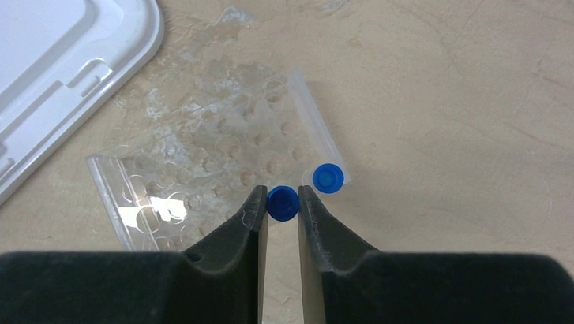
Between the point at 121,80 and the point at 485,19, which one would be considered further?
the point at 485,19

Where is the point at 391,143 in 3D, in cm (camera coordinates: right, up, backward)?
(7.1, 1.3, -23.5)

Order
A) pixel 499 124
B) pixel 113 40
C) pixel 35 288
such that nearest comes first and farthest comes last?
pixel 35 288
pixel 113 40
pixel 499 124

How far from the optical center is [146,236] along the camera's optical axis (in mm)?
223

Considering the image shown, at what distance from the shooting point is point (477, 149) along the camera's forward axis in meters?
0.237

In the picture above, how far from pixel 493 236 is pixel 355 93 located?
13.6 centimetres

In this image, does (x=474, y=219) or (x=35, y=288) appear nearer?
(x=35, y=288)

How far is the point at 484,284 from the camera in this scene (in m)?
0.033

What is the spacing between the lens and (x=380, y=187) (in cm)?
23.2

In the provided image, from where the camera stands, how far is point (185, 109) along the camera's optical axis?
0.756 feet

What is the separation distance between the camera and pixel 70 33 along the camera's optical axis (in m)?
0.216

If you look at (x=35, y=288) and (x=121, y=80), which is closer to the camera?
(x=35, y=288)

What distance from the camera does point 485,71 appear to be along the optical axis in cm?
24.2

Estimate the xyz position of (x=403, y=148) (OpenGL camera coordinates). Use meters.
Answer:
(0.080, 0.009, -0.235)

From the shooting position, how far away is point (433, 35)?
0.242m

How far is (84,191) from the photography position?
0.224 metres

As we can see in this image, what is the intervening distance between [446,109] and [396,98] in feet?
0.119

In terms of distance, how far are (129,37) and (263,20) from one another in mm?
89

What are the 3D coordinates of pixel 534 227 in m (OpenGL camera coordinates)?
(0.170, -0.045, -0.234)

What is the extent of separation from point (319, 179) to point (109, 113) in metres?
0.162

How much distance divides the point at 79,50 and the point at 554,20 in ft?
1.090

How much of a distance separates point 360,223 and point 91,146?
0.187 m

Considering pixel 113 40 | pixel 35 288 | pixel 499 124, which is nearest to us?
pixel 35 288
